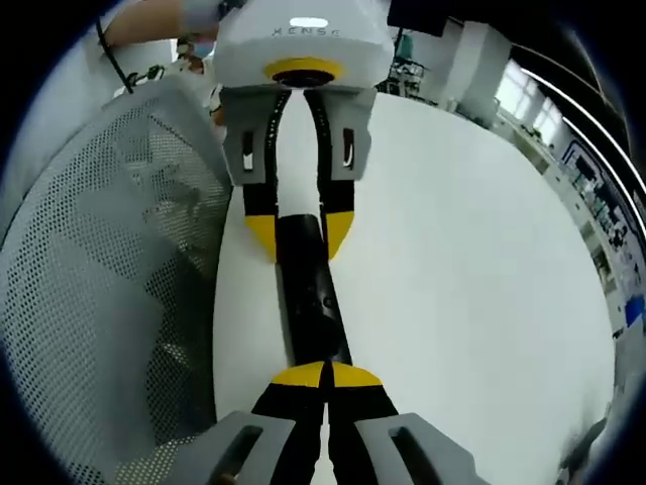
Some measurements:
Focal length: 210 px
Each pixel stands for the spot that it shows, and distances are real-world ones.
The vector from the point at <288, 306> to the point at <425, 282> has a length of 129 millimetres.
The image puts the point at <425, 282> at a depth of 188 millimetres.
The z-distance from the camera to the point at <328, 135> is 121 millimetres.
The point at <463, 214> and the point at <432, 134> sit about 264 millimetres from each other.
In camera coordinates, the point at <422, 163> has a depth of 302 millimetres.
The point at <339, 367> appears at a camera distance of 99 millimetres.
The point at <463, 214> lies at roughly 248 millimetres from the camera.
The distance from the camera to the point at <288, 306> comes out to 159 millimetres.
